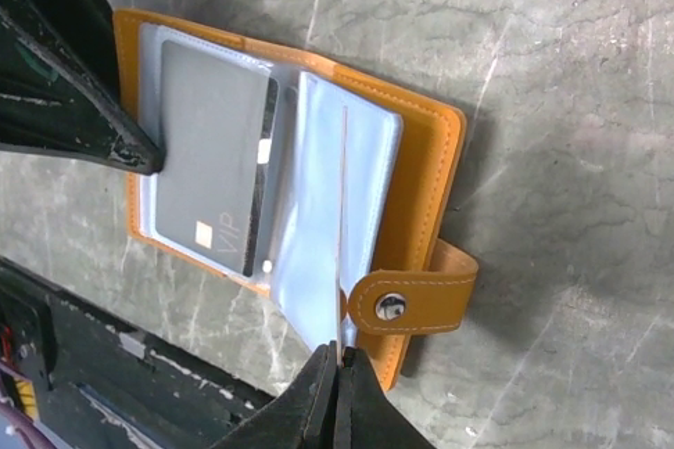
Question: From the camera's view, to sweep the dark grey credit card near (221,94) away from the gripper, do you sweep to the left?
Answer: Yes

Question: The dark grey credit card near (221,94) would end up on which side, left or right, if the picture were turned through 180°?
Answer: Right

